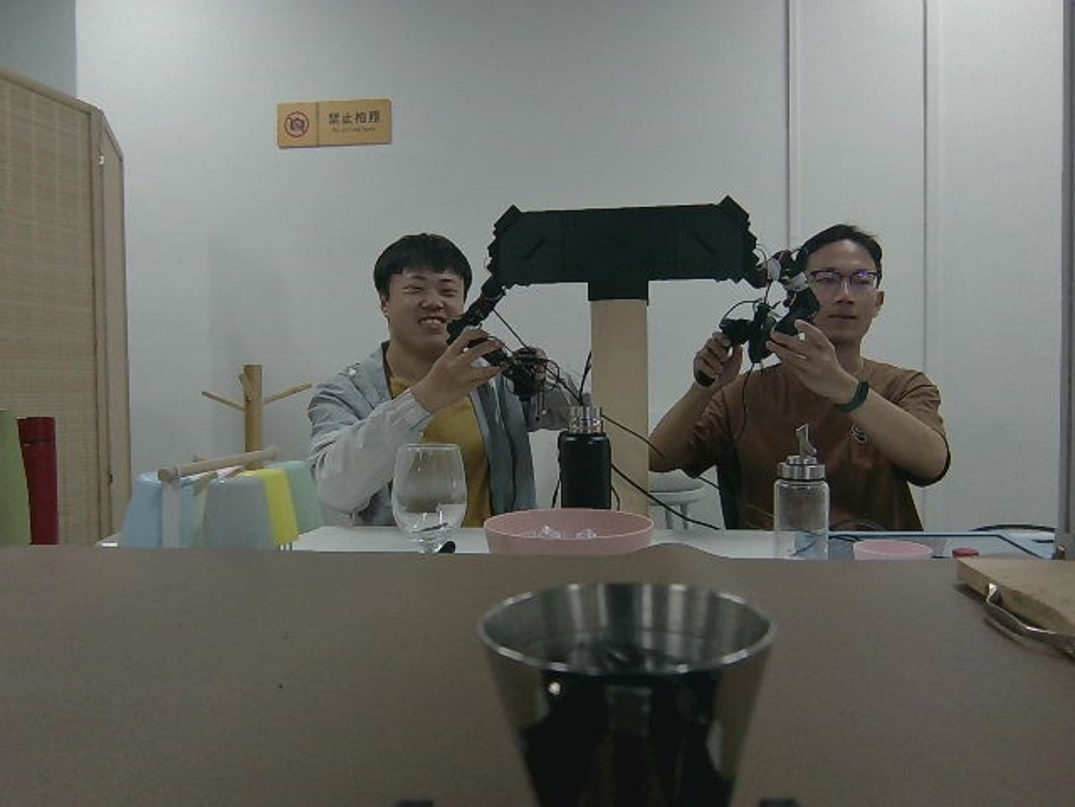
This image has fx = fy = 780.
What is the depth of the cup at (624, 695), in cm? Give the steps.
Actual span ≈ 7.8 cm
Edges: (499, 695), (755, 695)
Apparent span = 755 - 499 = 256 px
Depth = focal length × actual span / apparent span = 780 × 7.8 / 256 = 23.8 cm
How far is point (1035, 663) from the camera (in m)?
0.420
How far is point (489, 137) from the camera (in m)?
2.635
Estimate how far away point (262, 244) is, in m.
2.701
